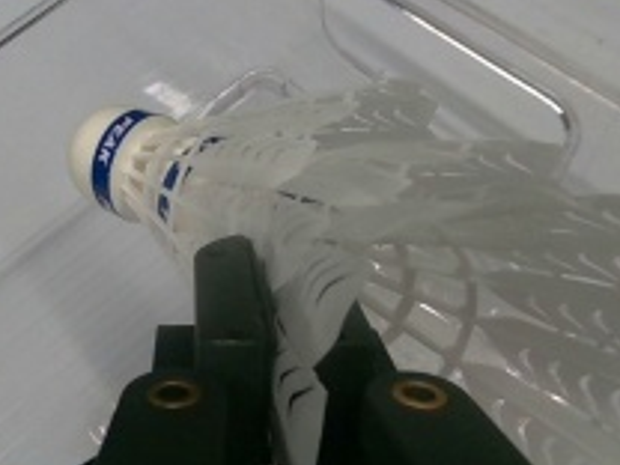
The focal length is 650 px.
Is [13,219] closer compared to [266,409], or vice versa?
[266,409]

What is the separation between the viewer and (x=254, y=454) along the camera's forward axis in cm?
8.2

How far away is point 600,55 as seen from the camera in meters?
0.254

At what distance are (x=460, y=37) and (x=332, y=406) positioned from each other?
21.2 centimetres

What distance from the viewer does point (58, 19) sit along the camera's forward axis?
0.929 ft

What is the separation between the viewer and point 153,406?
0.068 meters

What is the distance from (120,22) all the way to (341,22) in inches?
3.73

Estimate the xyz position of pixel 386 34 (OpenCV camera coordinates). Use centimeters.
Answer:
(2.8, -7.7, 26.7)

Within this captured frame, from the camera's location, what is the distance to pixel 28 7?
28.9cm

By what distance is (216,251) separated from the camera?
0.351 ft

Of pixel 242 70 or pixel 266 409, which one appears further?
pixel 242 70

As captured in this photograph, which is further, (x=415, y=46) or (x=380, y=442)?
(x=415, y=46)

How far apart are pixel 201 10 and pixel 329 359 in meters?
0.231

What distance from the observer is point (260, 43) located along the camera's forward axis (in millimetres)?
268

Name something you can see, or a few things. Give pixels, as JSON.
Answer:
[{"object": "white shuttlecock", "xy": [412, 239]}]

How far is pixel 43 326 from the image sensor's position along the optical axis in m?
0.209

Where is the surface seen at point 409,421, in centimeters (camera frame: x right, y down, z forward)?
(1.0, 2.0, 7.0)
